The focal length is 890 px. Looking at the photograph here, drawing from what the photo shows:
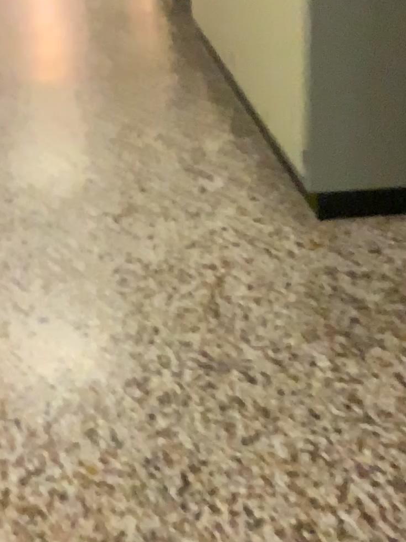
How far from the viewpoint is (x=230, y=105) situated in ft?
12.8

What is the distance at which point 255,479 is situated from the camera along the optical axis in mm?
1837

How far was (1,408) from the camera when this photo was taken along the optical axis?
212 cm

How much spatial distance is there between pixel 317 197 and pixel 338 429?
1055mm

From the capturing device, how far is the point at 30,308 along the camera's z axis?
8.24ft

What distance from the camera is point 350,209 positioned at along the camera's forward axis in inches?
113

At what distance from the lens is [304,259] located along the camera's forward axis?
8.73ft

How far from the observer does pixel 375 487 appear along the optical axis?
179cm

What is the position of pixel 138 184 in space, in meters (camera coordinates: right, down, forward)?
(-0.23, -0.31, 3.24)

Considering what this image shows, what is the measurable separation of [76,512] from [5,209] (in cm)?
156

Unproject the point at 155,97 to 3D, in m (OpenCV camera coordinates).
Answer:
(-0.22, -0.80, 4.11)

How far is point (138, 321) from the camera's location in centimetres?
242

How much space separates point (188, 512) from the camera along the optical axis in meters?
1.77

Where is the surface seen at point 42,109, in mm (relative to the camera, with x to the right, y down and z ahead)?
(-724, -731, 4067)
